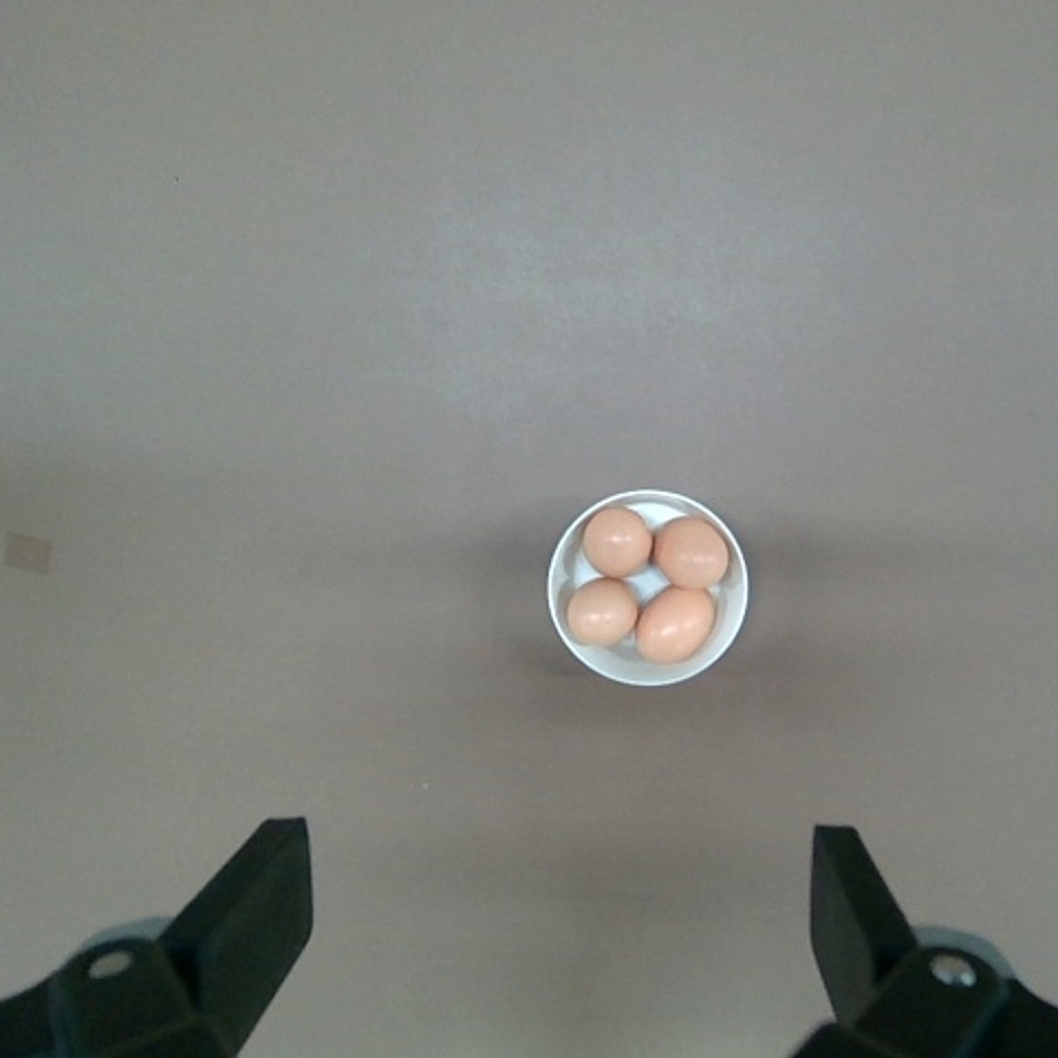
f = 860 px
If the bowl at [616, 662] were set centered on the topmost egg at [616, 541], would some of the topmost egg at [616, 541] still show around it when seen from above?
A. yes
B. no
B. no

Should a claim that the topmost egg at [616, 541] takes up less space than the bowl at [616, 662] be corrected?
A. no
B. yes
A. no

